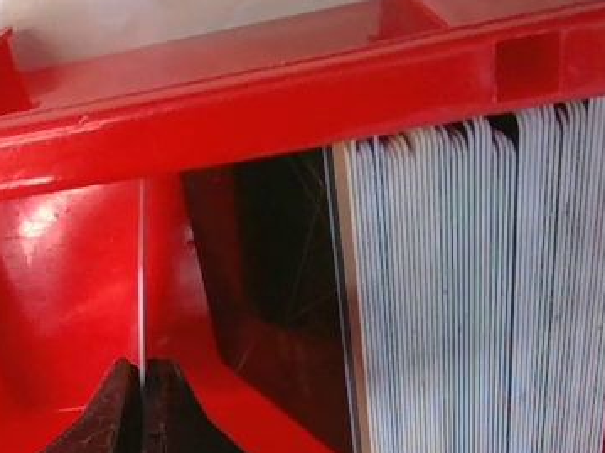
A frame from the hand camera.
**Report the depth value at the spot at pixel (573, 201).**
124 mm.

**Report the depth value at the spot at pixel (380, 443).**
146 mm.

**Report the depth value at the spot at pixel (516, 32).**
86 mm.

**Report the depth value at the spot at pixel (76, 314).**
189 mm.

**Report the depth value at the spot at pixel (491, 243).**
127 mm.

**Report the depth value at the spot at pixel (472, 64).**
87 mm.

